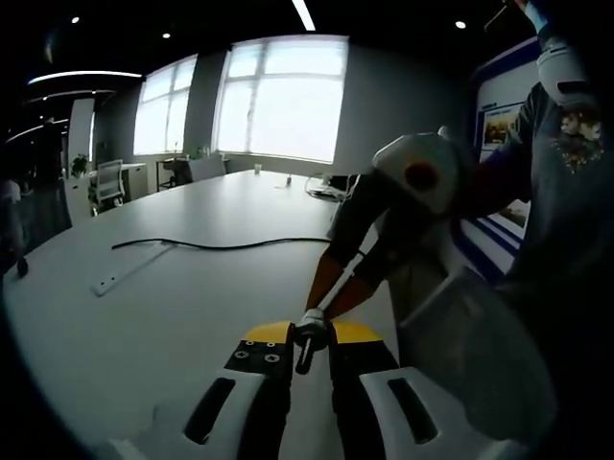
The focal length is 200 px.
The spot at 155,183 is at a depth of 304 cm.
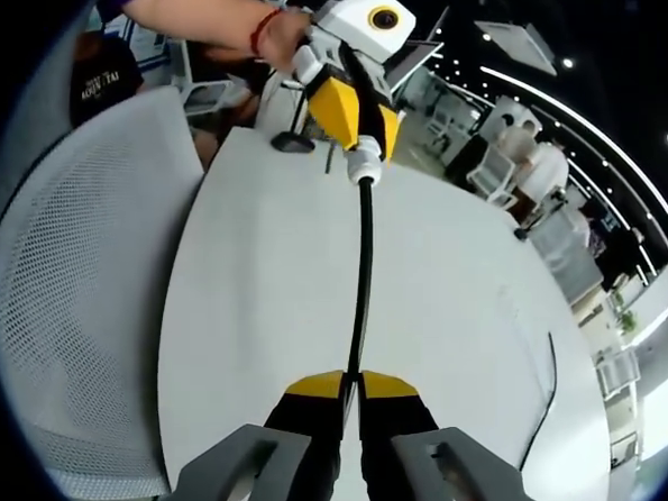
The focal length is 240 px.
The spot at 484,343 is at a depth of 30 cm.
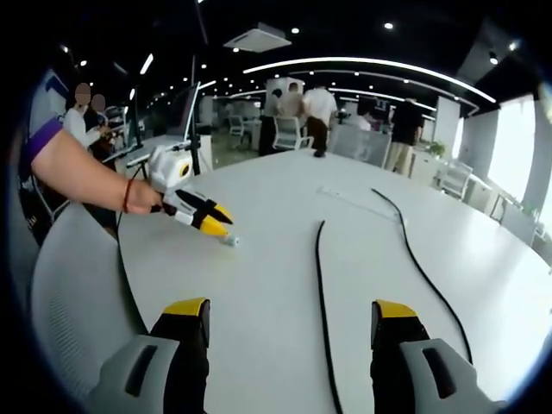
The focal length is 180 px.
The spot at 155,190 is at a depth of 27 cm.
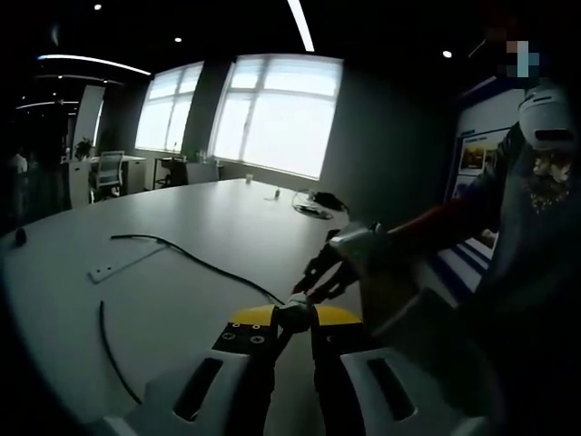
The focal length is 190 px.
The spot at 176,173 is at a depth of 258 cm.
